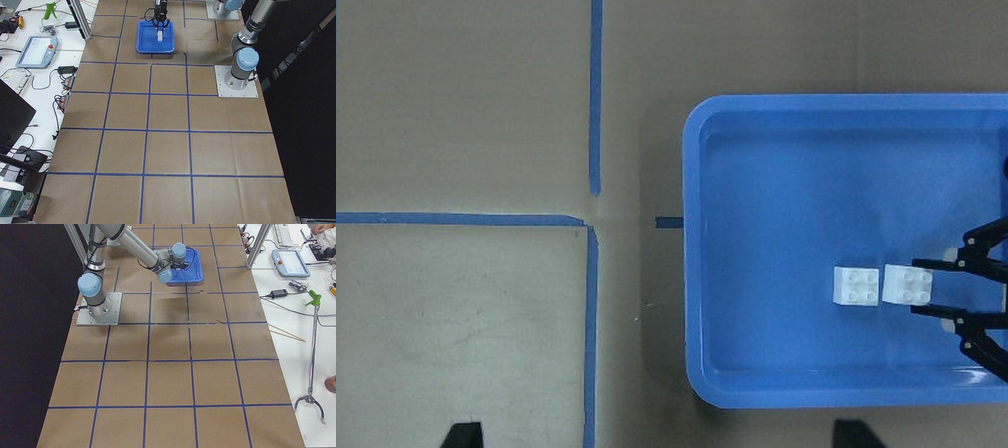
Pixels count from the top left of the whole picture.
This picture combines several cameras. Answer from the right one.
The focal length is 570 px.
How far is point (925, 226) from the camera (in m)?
0.517
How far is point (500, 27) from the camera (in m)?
0.527
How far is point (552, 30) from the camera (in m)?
0.527
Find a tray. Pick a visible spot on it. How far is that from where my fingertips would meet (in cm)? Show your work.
Where the fingertips would meet: pixel (661, 427), depth ≈ 16.0 cm
Tray: pixel (774, 332), depth ≈ 51.4 cm
Ahead = object depth - fingertip depth = 51.4 - 16.0 = 35.4 cm
Right of the fingertips ≈ 12.8 cm
Down from the fingertips ≈ 4.4 cm
Straight-line distance = √(ahead² + right² + down²) = √(35.4² + 12.8² + 4.4²) = 37.9 cm
